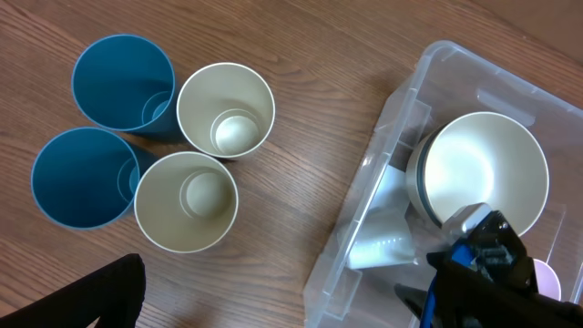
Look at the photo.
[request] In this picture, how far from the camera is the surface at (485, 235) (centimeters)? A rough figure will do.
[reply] approximately 24 centimeters
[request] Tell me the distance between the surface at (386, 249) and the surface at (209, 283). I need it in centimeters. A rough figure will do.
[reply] approximately 25 centimeters
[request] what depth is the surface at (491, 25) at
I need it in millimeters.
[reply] approximately 499 millimeters
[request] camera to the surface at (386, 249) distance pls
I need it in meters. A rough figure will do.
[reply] approximately 0.38 meters
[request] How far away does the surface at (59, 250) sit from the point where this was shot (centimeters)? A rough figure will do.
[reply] approximately 40 centimeters
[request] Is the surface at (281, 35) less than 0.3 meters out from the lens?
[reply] no
